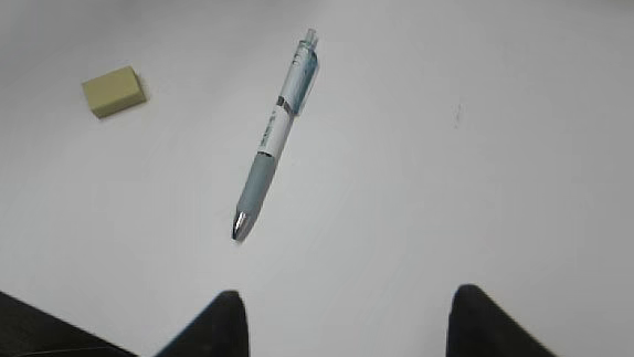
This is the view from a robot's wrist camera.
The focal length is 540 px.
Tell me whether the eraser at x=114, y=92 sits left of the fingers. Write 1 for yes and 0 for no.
1
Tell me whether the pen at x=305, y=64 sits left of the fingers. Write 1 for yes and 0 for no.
1
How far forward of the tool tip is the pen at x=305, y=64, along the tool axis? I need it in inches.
~10.0in
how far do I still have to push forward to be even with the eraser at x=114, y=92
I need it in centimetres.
~23.7cm
